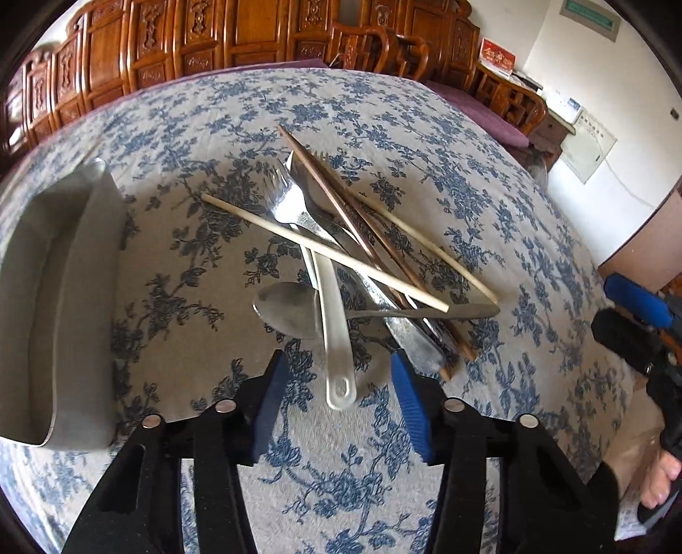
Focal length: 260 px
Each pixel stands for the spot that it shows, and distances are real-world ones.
The distance separating the spot at pixel (375,396) and the spot at pixel (528,209) is roughly 12.2 inches.
In the comparison between the spot at pixel (375,396) and the spot at pixel (492,123), the closer to the camera is the spot at pixel (375,396).
The actual distance between the spot at pixel (492,123) and the spot at pixel (262,224) is close to 40.4 inches.
Looking at the spot at pixel (206,168) and the spot at pixel (528,209), what sits nearer the lens is the spot at pixel (206,168).
The depth at the spot at pixel (143,268) is 5.7 inches.
The vector from the spot at pixel (556,231) to the spot at pixel (143,268) has a length of 17.9 inches.
